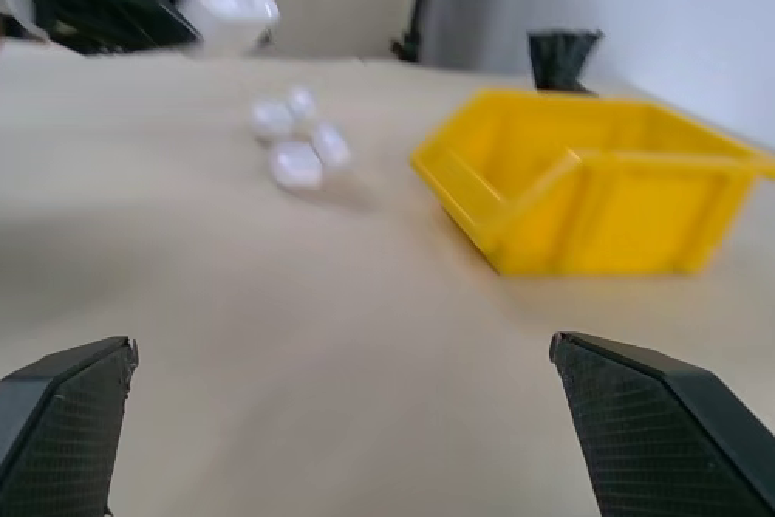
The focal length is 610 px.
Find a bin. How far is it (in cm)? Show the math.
Pixel: (562, 183)
Edge pixels: (427, 182), (755, 182)
Apparent span = 755 − 427 = 328 px
Real span ≈ 19.2 cm
Distance = focal length × real span ÷ apparent span = 610 × 19.2 ÷ 328 = 35.7 cm
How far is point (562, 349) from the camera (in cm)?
10.4
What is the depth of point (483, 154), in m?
0.439
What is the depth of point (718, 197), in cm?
36.0
